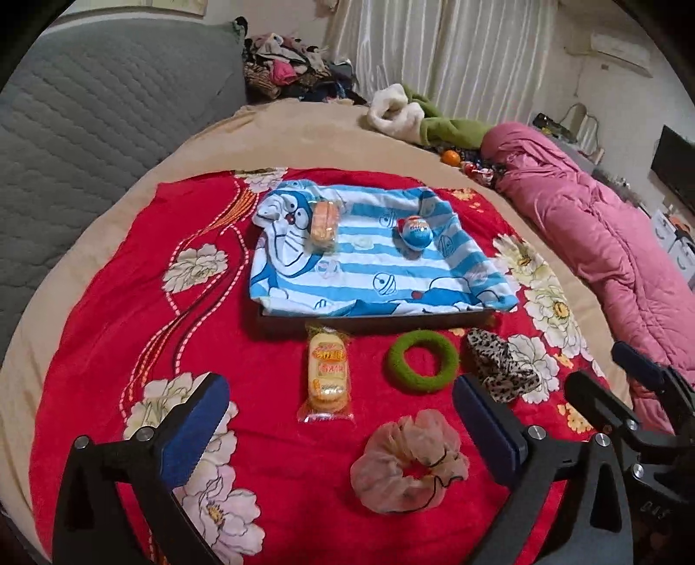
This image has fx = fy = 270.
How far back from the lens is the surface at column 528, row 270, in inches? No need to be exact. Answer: 17 in
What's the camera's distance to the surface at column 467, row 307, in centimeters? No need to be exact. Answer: 31 cm
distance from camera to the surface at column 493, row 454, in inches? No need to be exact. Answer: 3 in
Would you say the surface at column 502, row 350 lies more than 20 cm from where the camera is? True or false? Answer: true
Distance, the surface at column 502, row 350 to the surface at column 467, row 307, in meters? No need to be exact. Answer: 0.08 m
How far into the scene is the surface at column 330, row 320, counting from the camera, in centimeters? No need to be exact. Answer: 28 cm
